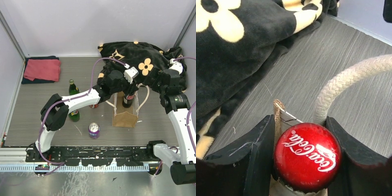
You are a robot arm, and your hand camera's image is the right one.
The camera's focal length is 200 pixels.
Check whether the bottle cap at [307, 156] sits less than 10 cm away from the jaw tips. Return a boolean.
true
